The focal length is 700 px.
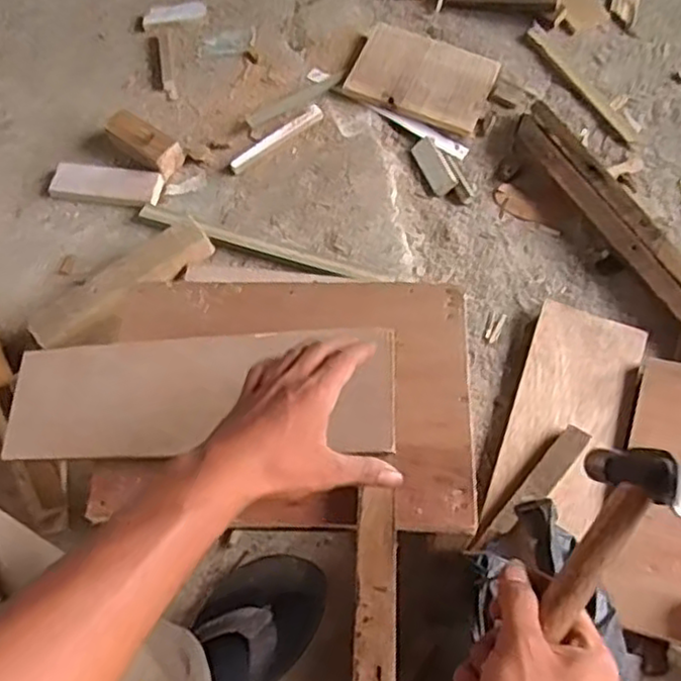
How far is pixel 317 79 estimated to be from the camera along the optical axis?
3.490ft

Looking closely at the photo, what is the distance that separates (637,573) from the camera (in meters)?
0.73

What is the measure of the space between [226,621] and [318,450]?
1.078 ft

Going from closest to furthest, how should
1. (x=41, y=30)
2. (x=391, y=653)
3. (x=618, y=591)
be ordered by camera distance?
1. (x=391, y=653)
2. (x=618, y=591)
3. (x=41, y=30)

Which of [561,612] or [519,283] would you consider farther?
[519,283]

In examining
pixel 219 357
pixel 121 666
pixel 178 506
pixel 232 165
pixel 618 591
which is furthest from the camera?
pixel 232 165

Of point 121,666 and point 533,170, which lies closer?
point 121,666

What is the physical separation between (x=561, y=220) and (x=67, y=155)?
0.70 metres

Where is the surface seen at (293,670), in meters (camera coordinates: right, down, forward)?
(-0.048, 0.339, 0.719)

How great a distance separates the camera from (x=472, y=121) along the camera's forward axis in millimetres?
1022

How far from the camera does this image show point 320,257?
92.8cm

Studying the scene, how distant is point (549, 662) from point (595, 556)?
78mm

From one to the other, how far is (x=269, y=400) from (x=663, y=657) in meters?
0.53

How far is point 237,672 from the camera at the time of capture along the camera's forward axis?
2.129 feet

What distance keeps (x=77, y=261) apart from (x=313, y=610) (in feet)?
1.83

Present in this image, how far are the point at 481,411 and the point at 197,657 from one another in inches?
16.47

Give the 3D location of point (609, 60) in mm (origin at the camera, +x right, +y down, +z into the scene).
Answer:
(409, -426, 1064)

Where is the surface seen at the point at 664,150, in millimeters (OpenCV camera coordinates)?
(461, -271, 997)

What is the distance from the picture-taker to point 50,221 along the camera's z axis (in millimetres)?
984

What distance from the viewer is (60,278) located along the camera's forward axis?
0.94 meters

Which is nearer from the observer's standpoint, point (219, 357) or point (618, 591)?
point (219, 357)

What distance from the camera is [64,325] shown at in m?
0.83

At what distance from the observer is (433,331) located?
634 mm
